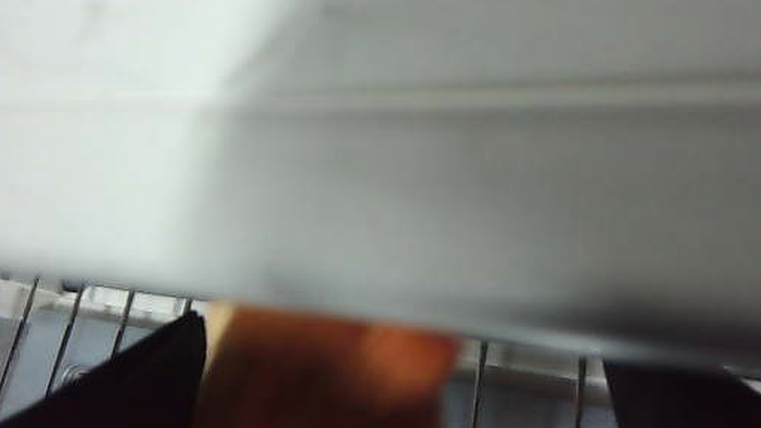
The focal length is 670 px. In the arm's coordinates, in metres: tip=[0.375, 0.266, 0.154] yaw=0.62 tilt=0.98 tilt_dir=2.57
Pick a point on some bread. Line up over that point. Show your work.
Bread: pixel (317, 425)
Spot straight below the gripper: (407, 330)
Error right in the image ≈ -0.014 m
Error up in the image ≈ -0.016 m
Image right, in the arm's axes = (cos(yaw), sin(yaw)) = (cos(0.62), sin(0.62)) = (0.814, 0.581)
Image up, in the arm's axes = (-sin(yaw), cos(yaw)) = (-0.581, 0.814)
Move = error right × image right + error up × image up = -0.014 × (0.814, 0.581) + (-0.016) × (-0.581, 0.814) = (-0.002, -0.021) m
New position = tip + move = (0.375, 0.266) + (-0.002, -0.021) = (0.373, 0.245) m
Distance to move = √((-0.002)² + (-0.021)²) = 0.021 m
Lined up already (within 0.02 m)? 0.021 ≥ 0.02, so no
